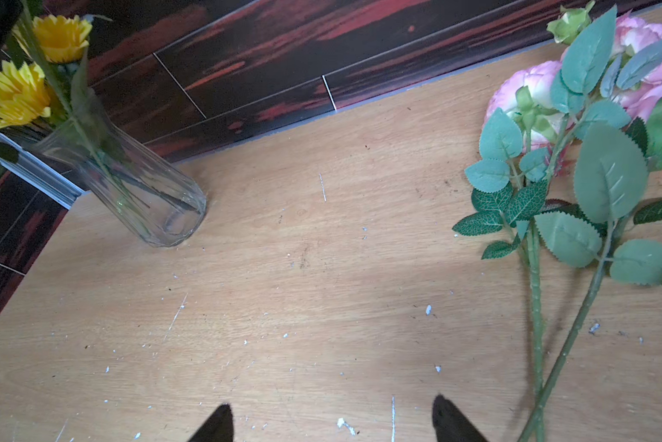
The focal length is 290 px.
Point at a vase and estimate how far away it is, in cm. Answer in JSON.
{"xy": [147, 193], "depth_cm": 37.3}
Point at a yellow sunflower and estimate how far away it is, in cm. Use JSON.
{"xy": [16, 98], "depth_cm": 27.0}
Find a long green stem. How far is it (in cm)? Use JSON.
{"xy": [536, 415], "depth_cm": 18.4}
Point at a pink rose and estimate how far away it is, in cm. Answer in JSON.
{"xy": [536, 77], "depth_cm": 26.2}
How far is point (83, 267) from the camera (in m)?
0.490
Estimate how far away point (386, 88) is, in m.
0.448
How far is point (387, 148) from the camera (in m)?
0.369
